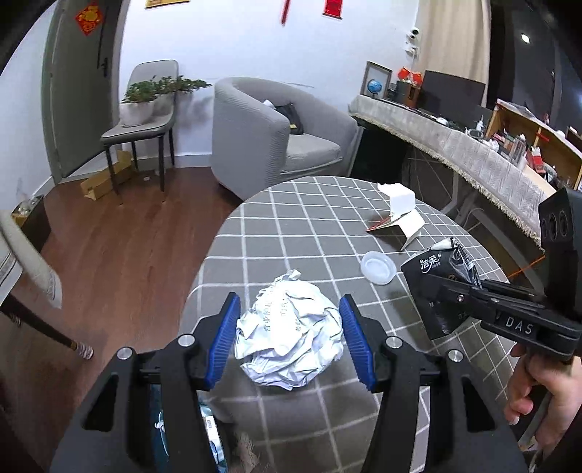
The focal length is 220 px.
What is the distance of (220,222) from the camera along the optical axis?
3.517 feet

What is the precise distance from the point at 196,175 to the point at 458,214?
169.4cm

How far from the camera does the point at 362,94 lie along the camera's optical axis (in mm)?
1394

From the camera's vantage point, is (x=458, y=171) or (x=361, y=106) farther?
(x=361, y=106)

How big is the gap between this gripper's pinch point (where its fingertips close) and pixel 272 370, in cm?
4.6

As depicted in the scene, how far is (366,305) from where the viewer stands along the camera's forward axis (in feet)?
0.638

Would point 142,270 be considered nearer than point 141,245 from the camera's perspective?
Yes

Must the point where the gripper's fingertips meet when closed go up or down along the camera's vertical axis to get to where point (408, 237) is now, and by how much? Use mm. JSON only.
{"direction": "up", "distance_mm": 39}

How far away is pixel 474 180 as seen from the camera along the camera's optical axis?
676 mm

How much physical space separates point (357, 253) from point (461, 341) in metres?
0.162

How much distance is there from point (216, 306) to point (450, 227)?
42.3 cm

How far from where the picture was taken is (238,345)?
101mm

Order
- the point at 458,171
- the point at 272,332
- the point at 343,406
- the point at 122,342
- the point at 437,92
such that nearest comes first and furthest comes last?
1. the point at 272,332
2. the point at 343,406
3. the point at 122,342
4. the point at 458,171
5. the point at 437,92

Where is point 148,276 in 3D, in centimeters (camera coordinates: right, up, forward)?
(-56.0, -14.1, 75.6)

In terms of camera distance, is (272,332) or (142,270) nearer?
(272,332)

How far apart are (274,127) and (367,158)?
1.022m

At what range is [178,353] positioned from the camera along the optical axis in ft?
0.215

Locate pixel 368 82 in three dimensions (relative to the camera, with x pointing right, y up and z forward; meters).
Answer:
(0.606, 1.220, 1.315)

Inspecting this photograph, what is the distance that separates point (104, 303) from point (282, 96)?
1.472m

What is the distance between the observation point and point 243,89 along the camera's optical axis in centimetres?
106.3

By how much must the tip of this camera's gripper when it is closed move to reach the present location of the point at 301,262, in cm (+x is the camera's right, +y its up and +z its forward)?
(1.2, 1.3, 9.3)

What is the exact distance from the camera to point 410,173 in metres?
1.527

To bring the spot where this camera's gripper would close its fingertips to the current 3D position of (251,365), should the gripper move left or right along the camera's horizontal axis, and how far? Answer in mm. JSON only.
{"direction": "left", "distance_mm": 18}

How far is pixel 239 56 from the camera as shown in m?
1.058

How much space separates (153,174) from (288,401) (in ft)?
5.479

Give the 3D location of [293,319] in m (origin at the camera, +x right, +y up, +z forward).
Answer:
(0.002, -0.037, 0.101)

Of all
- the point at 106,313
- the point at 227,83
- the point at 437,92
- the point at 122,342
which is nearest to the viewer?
the point at 122,342
